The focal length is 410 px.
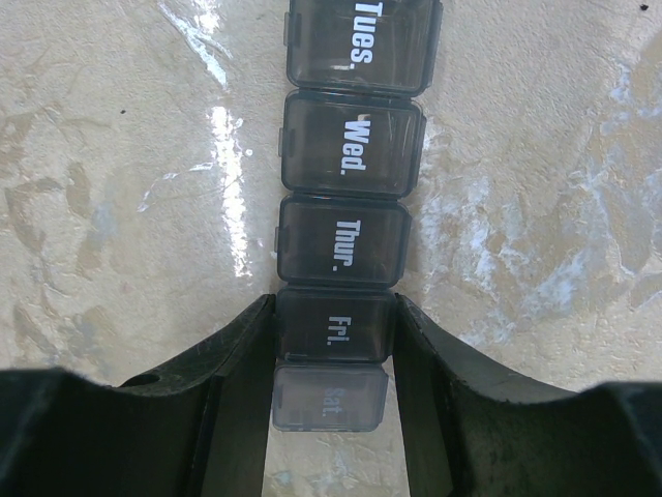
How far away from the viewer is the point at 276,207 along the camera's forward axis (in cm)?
14.3

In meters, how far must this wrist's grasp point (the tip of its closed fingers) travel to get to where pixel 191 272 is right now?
0.055

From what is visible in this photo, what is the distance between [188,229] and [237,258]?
0.066 feet

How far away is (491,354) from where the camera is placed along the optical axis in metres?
0.163

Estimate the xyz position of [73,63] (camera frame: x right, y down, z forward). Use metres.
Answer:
(-0.084, -0.061, 0.128)

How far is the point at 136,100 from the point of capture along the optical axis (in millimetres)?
132

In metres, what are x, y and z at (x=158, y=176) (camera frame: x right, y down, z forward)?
(-0.062, -0.027, 0.140)

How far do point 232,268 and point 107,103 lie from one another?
0.068 m

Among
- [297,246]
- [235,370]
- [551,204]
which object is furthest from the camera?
[551,204]

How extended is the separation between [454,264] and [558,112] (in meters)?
0.061

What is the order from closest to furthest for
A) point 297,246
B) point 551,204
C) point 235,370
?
1. point 235,370
2. point 297,246
3. point 551,204

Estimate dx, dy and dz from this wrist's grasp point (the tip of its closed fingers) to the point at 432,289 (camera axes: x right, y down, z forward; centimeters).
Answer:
(3.7, -0.5, 0.4)

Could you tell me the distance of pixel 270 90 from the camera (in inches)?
5.15

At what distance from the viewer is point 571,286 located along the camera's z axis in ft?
0.503

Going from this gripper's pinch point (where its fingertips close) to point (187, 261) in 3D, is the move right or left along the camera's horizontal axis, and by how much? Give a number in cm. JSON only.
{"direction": "left", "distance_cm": 5.4}

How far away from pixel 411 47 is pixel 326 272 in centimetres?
6.7

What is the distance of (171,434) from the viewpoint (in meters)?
0.054

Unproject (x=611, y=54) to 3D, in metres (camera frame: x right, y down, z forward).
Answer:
(0.086, -0.064, 0.128)

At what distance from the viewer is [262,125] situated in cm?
13.4

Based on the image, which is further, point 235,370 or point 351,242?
point 351,242

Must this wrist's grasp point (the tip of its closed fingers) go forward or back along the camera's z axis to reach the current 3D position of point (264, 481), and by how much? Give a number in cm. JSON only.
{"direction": "forward", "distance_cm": 3.5}

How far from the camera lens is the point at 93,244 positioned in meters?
0.147

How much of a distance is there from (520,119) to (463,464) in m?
0.111

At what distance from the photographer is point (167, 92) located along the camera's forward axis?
13.1cm

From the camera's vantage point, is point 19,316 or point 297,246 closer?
point 297,246

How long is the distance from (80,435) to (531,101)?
0.145 m

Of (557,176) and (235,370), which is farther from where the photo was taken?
(557,176)
